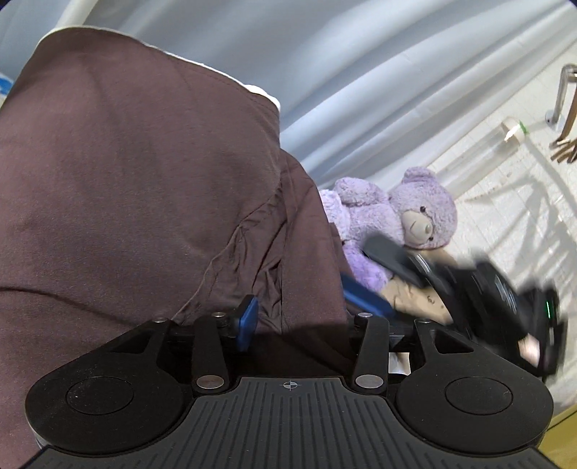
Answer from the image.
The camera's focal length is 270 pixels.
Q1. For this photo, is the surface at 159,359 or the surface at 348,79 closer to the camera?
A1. The surface at 159,359 is nearer.

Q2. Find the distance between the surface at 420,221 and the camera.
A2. Its depth is about 54.4 cm.

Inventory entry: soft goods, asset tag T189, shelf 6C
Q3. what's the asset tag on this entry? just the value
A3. T189

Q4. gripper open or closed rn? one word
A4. Open

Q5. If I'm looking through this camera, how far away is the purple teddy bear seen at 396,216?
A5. The camera is 58.8 cm from the purple teddy bear seen at 396,216.

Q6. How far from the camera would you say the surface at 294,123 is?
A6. About 52.2 cm from the camera.

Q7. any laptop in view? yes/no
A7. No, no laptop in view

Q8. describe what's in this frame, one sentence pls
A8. A black gripper is up against a large brown item with a seam, with a purple stuffed toy and a white wall behind it.

